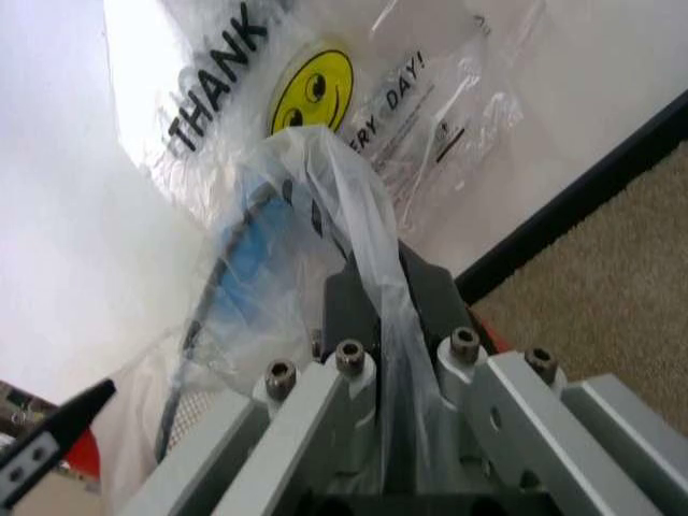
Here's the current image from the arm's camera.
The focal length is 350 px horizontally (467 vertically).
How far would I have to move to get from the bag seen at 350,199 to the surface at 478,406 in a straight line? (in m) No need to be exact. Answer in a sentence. A straight line from the bag seen at 350,199 to the surface at 478,406 would be 0.07 m long.
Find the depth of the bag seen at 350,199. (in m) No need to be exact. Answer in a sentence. Seen from the camera, the bag seen at 350,199 lies at a depth of 0.13 m.
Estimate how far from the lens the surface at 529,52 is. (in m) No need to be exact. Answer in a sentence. The z-distance from the camera to the surface at 529,52 is 0.36 m.
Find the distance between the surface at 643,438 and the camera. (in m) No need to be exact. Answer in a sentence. From where the picture was taken, the surface at 643,438 is about 0.07 m away.
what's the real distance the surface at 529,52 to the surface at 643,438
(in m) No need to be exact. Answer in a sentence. Measured point to point, the surface at 529,52 and the surface at 643,438 are 0.38 m apart.
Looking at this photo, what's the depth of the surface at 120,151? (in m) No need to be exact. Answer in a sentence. The image puts the surface at 120,151 at a depth of 0.44 m.
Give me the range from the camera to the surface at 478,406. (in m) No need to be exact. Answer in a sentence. In this image, the depth of the surface at 478,406 is roughly 0.09 m.
